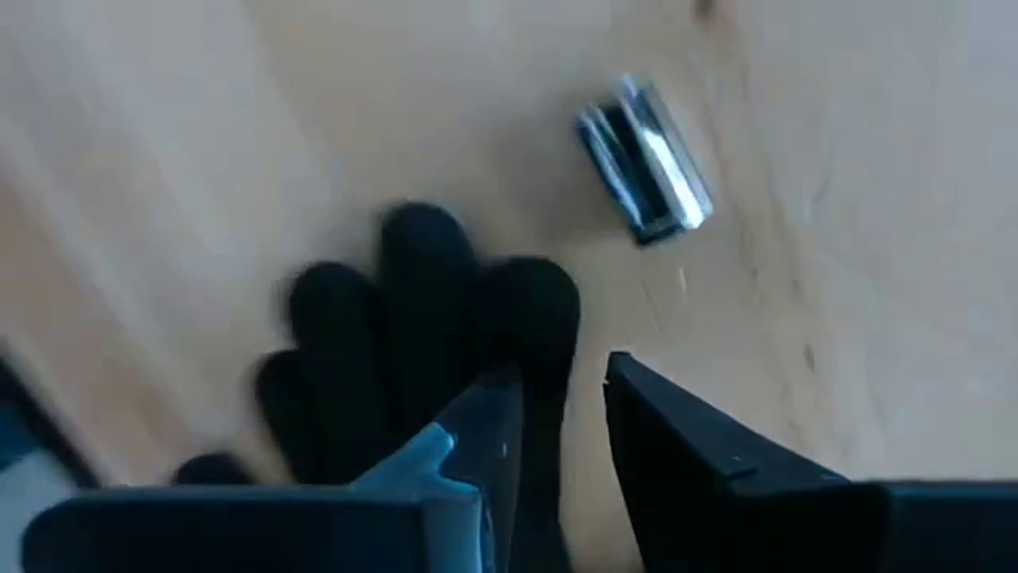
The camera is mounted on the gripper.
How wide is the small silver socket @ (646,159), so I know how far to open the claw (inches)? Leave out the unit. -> 0.7
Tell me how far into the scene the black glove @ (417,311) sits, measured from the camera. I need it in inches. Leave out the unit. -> 4.3
